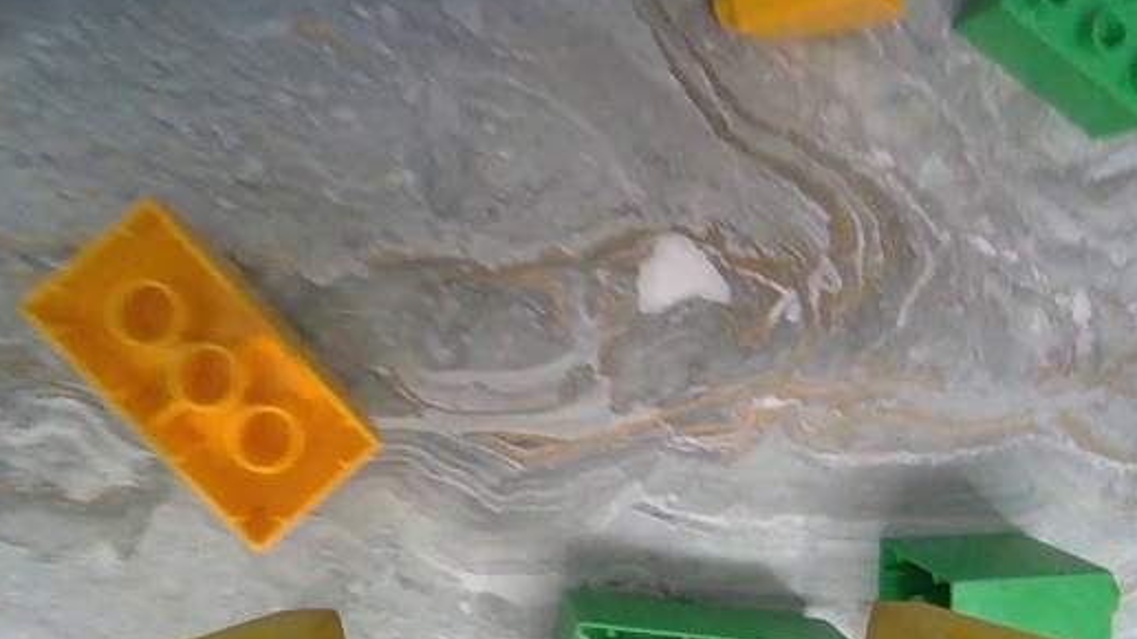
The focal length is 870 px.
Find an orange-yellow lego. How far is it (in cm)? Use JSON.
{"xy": [150, 316], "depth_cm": 16.3}
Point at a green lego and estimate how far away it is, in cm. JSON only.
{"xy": [1076, 9], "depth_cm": 19.2}
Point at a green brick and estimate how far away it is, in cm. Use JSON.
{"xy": [1012, 580], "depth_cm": 18.2}
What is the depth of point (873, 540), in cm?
21.0
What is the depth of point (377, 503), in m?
0.191
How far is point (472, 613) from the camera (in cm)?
19.6
